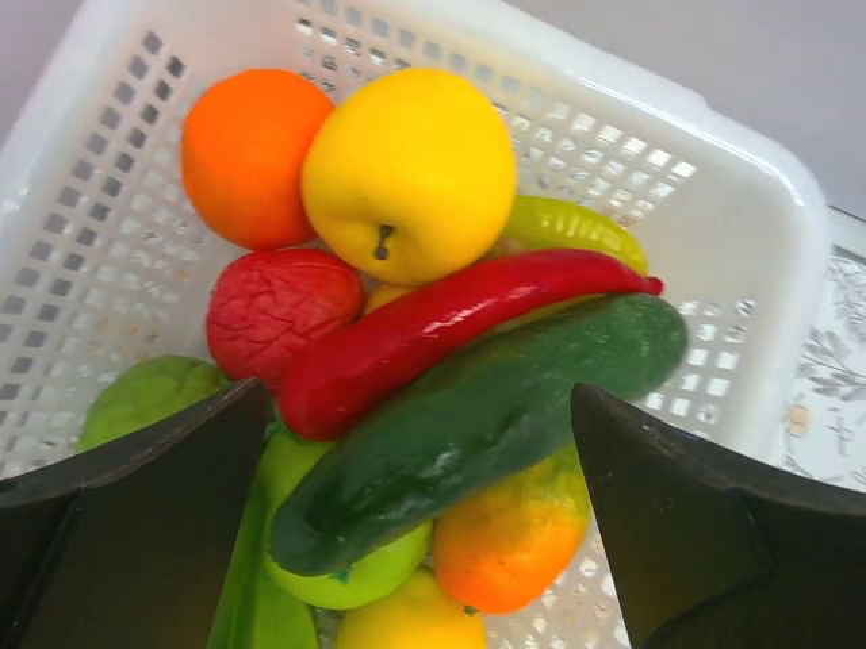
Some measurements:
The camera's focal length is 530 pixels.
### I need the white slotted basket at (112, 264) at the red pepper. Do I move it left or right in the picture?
right

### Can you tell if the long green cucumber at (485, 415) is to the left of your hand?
no

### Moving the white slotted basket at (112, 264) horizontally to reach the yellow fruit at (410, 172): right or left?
right

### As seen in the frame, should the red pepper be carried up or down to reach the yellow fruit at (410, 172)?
up

